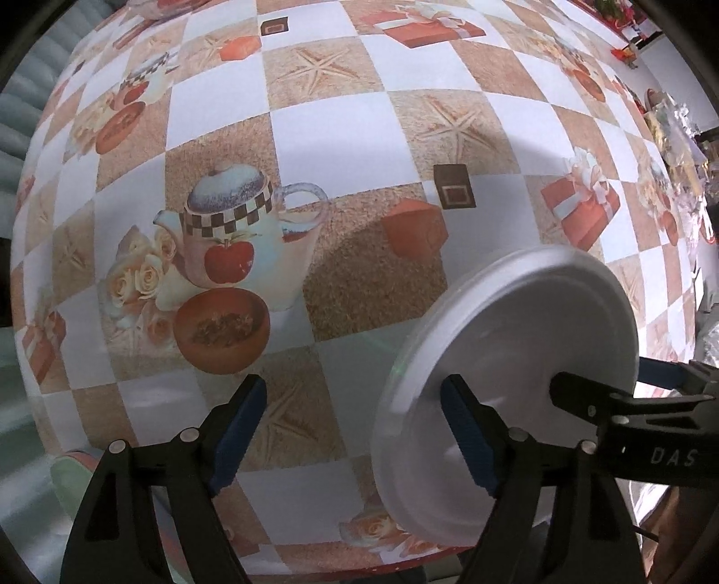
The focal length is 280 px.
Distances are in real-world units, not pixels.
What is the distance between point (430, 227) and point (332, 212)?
43mm

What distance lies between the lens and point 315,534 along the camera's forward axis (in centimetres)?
12.0

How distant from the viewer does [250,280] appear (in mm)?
111

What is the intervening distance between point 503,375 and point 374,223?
3.71 inches

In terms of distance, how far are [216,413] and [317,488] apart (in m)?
0.076

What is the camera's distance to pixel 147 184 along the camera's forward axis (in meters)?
0.105

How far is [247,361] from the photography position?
0.370 ft

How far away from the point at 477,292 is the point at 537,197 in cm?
8.6

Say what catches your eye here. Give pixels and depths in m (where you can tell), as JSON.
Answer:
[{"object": "pale green dish", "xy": [68, 476]}, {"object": "white plate", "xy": [508, 360], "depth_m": 0.118}]

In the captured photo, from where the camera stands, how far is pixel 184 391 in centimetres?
11.1

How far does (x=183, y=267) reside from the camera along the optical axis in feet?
0.356

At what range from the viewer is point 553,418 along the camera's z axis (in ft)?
0.381

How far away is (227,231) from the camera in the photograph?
0.109 m

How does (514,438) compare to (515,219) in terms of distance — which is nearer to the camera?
(514,438)

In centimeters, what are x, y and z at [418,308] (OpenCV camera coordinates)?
(2.7, 0.2, 11.7)

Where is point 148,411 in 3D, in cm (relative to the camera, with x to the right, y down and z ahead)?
(-11.0, 5.7, 10.9)

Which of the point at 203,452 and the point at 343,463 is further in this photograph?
the point at 343,463
